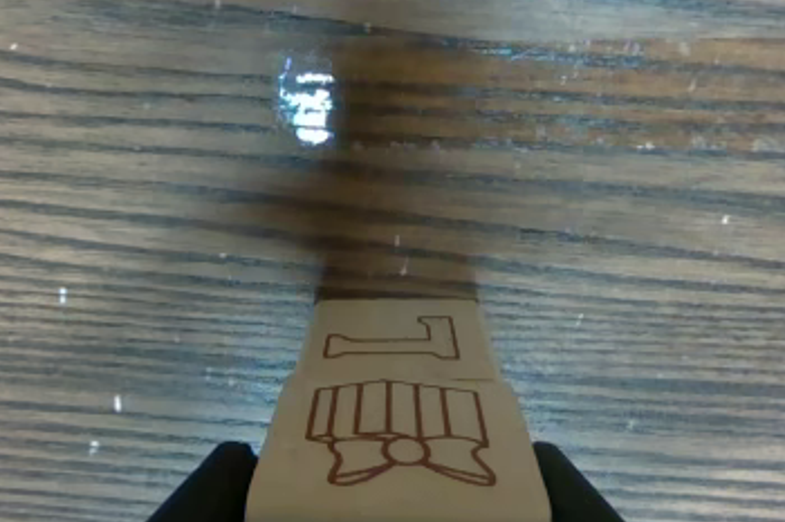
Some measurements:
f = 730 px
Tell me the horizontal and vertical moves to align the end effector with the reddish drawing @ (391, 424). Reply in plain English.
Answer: In the plane normal to the approach direction, the tool must move to align with the reddish drawing @ (391, 424) by 0.4 centimeters to the right and 1.2 centimeters up.
